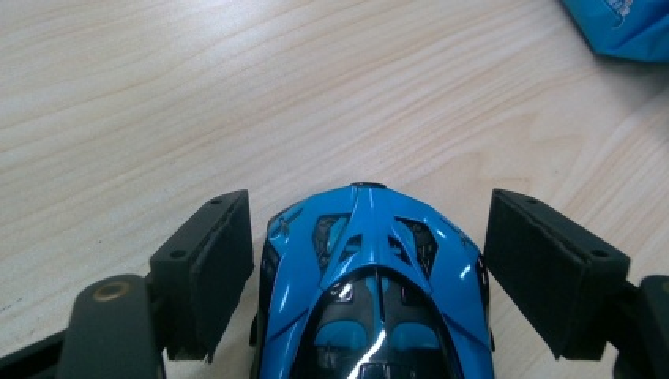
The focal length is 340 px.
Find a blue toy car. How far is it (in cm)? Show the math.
Location: (373, 303)
Edge pixels: (261, 281), (486, 281)
Apparent size = 486 - 261 = 225 px
Actual size ≈ 5.3 cm
Distance from the camera = focal length * actual size / apparent size = 340 * 5.3 / 225 = 8.0 cm
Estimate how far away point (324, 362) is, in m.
0.070
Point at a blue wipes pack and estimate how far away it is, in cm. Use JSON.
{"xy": [624, 26], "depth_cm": 16.6}
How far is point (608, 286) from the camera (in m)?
0.062
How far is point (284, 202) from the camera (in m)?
0.128
